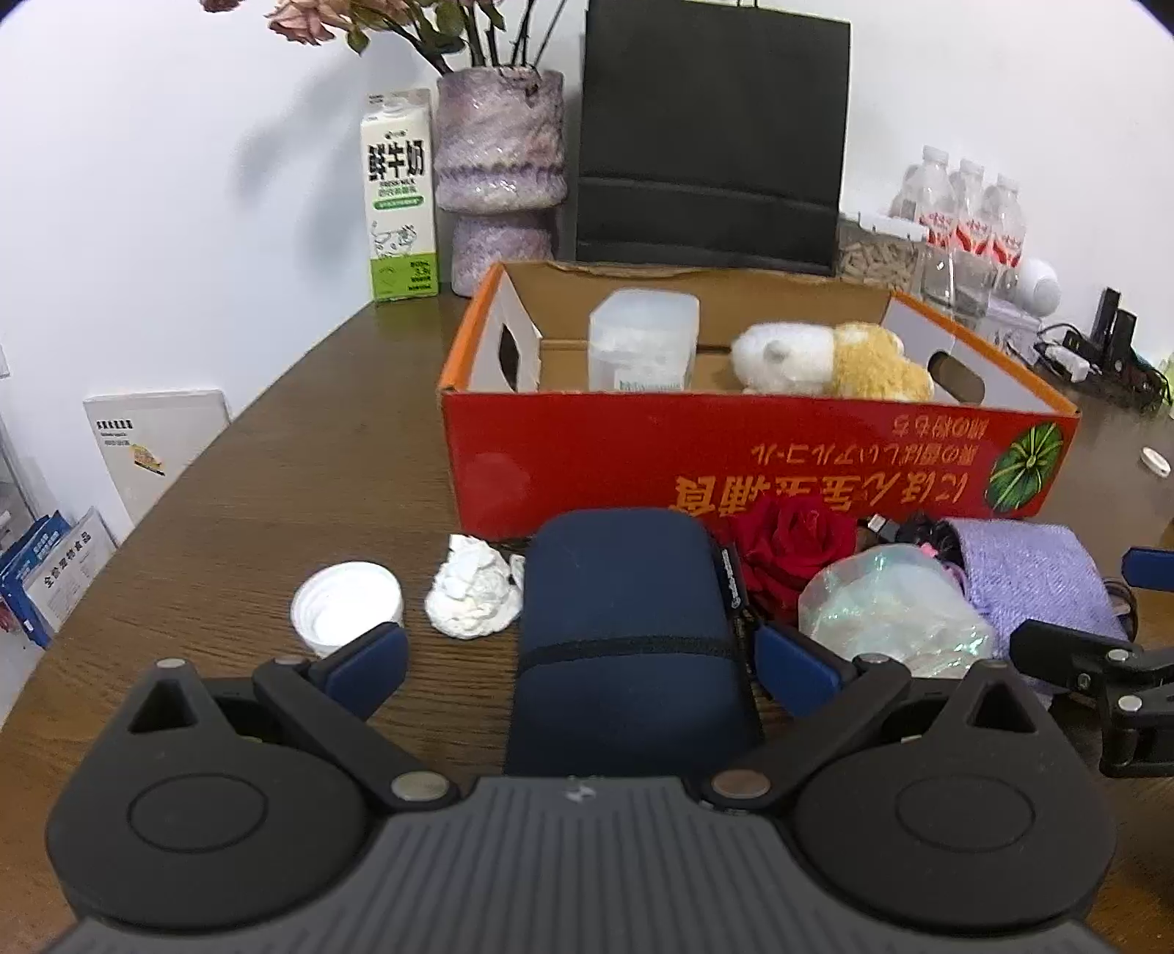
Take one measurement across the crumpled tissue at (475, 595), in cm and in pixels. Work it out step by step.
Physical size ≈ 3.5 cm
Opposite edges: (458, 639), (495, 549)
Size in the image = √((495 - 458)² + (639 - 549)²) = 97 px
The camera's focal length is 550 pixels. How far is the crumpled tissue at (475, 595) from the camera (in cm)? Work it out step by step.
Distance = focal length · physical size / size in the image = 550 · 3.5 / 97 = 19.8 cm
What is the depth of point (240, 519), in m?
0.244
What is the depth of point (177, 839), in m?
0.038
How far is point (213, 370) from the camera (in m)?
0.714
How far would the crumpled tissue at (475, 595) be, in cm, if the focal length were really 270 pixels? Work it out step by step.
Distance = focal length · physical size / size in the image = 270 · 3.5 / 97 = 9.7 cm
